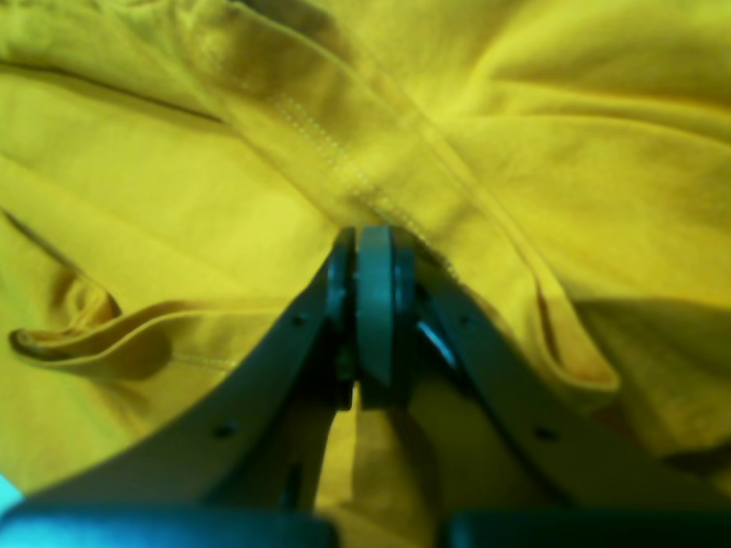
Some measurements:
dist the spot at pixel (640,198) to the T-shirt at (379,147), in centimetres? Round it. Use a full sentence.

The T-shirt at (379,147) lies at a distance from the spot at pixel (640,198) of about 7 cm.

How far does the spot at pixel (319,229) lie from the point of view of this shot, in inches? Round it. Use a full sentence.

The camera sees the spot at pixel (319,229) at a depth of 5 in.

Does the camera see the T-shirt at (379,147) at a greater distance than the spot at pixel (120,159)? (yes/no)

no

